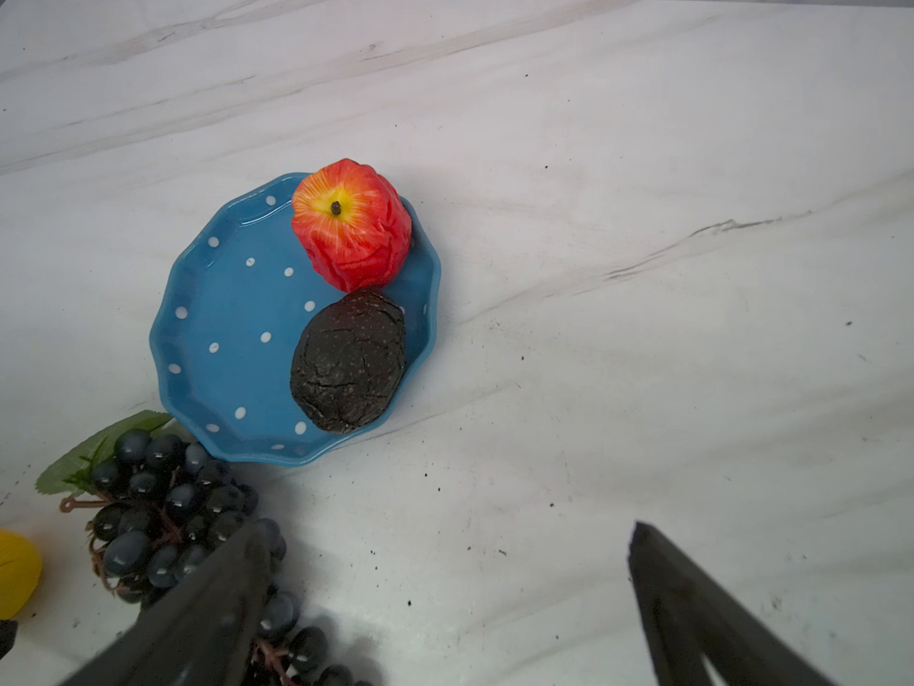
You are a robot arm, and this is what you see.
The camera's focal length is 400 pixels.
estimated width of the blackish avocado at (347, 371) = 56 millimetres
the blackish avocado at (347, 371) distance from lens = 199 millimetres
the blackish avocado at (347, 371) / the apple at (350, 217) distance = 78 millimetres
gripper opening for the apple at (350, 217) = 59 millimetres
